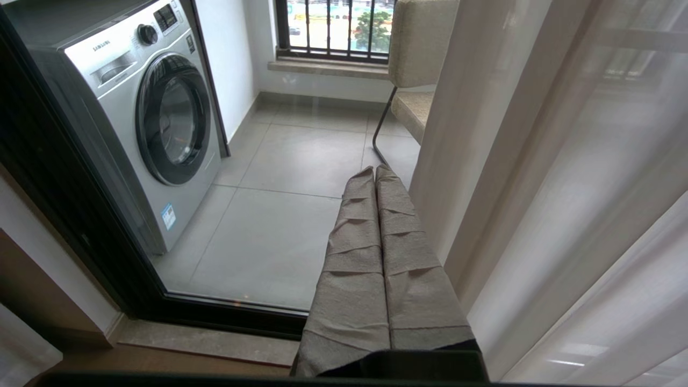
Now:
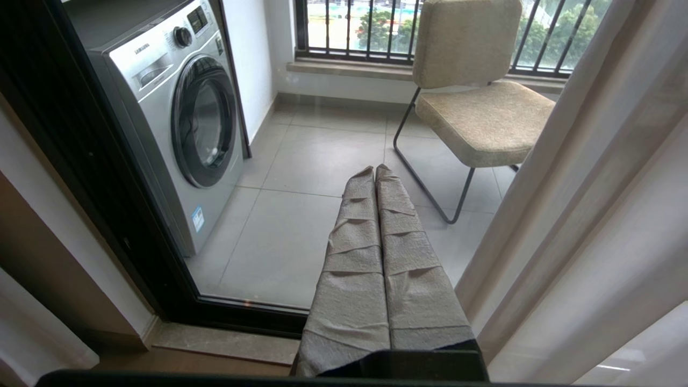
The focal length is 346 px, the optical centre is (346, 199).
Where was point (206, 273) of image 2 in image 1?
[176, 270]
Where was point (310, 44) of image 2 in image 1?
[292, 43]
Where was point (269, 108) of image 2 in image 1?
[250, 107]
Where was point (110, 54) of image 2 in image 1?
[66, 50]
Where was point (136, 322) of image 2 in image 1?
[99, 319]
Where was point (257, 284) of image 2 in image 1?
[228, 281]
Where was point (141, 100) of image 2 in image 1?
[100, 97]
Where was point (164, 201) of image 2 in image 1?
[130, 198]
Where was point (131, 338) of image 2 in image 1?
[95, 335]
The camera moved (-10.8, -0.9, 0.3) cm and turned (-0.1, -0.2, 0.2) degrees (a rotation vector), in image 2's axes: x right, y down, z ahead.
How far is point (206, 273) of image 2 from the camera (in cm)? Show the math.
In image 1: (176, 270)
Lens distortion: small
Without the rotation = (176, 270) rotated by (0.1, 0.2, -0.2) degrees = (178, 270)
Shift in x = 178 − 206 = -28 px
Pixels from centre = 178 − 346 = -168 px
Depth = (focal length × move right − pixels from centre × move ahead) / shift = (346 × (-10.8) − (-168) × 0.3) / (-28) = (-3736.8 − (-50.4)) / (-28) = -3686.4 / (-28) = 131.7 cm
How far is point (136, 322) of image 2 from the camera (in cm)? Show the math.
In image 1: (99, 319)
Lens distortion: small
Without the rotation = (99, 319) rotated by (0.1, 0.2, -0.2) degrees = (101, 319)
Shift in x = 101 − 136 = -35 px
Pixels from centre = 101 − 346 = -245 px
Depth = (focal length × move right − pixels from centre × move ahead) / shift = (346 × (-10.8) − (-245) × 0.3) / (-35) = (-3736.8 − (-73.5)) / (-35) = -3663.3 / (-35) = 104.7 cm
